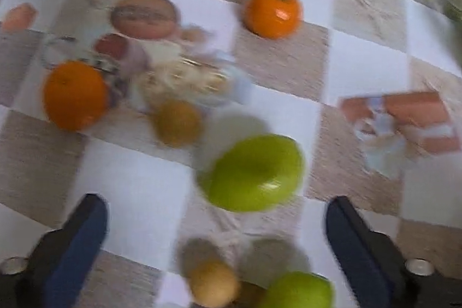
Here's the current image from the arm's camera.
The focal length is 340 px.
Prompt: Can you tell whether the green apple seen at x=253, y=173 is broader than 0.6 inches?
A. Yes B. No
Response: A.

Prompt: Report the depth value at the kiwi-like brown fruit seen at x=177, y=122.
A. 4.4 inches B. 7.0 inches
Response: B.

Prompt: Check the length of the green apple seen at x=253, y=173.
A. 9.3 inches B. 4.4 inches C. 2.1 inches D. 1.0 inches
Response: C.

